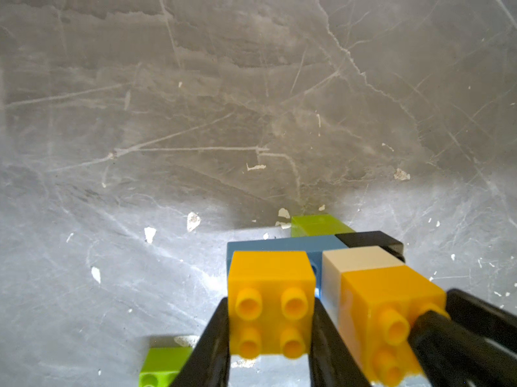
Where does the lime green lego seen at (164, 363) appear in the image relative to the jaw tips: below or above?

Below.

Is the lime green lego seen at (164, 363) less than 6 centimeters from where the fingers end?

No.

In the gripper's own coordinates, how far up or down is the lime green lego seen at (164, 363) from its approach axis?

Down 8.3 centimeters.

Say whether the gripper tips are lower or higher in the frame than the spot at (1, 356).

Higher.

